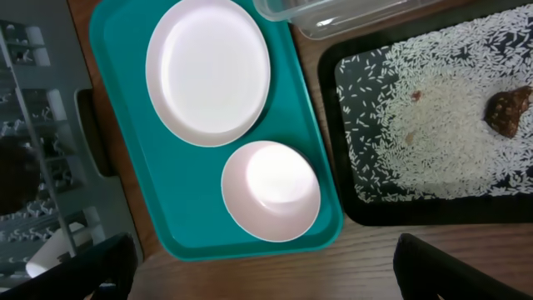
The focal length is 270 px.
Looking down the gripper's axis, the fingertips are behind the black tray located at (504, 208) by fourteen centimetres.
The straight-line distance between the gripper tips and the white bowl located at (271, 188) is twenty-six centimetres.
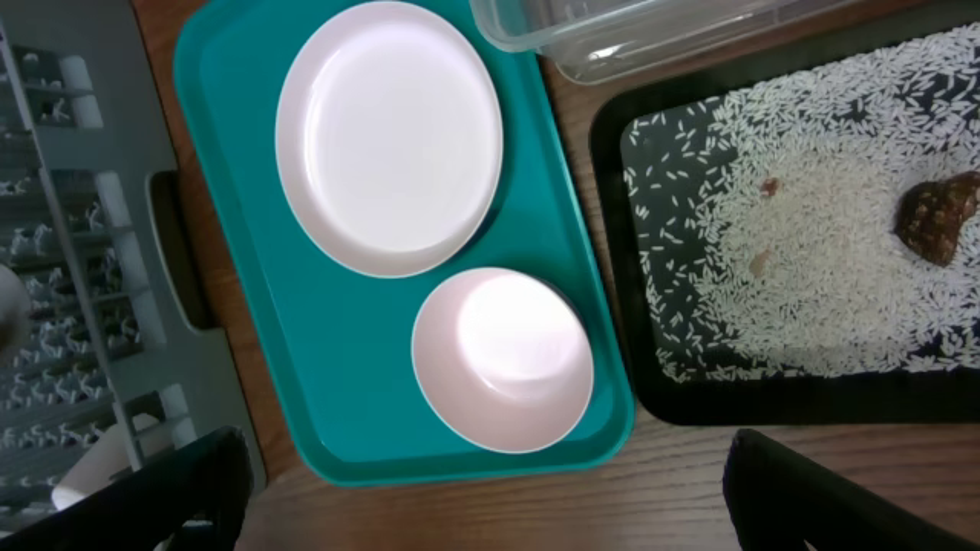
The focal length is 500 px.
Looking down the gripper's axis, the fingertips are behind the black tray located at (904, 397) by fourteen centimetres.
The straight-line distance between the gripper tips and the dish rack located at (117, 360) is forty-two centimetres.
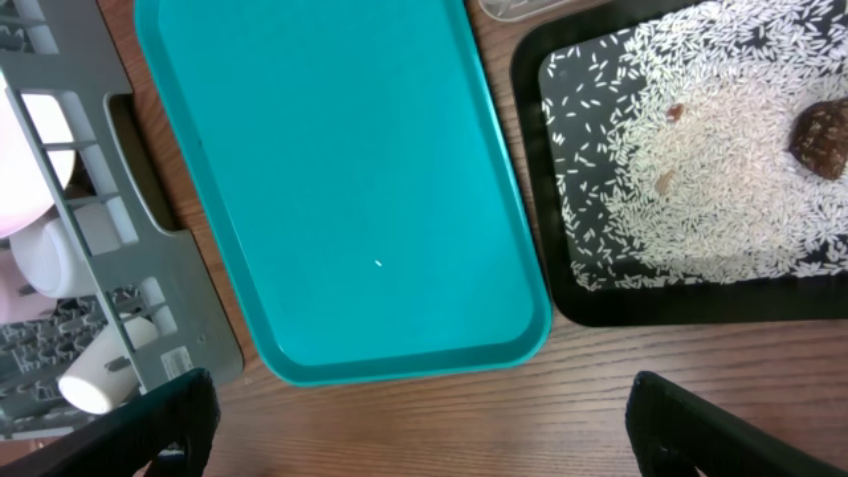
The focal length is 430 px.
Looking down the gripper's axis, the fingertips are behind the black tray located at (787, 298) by fifteen centimetres.
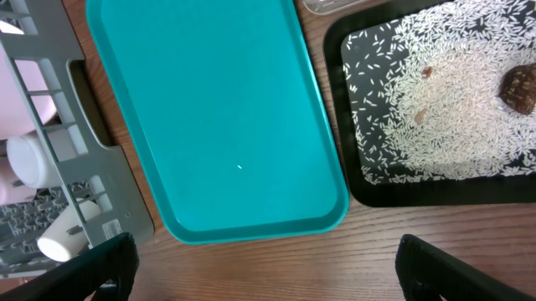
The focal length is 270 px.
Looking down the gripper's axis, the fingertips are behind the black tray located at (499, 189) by fourteen centimetres.
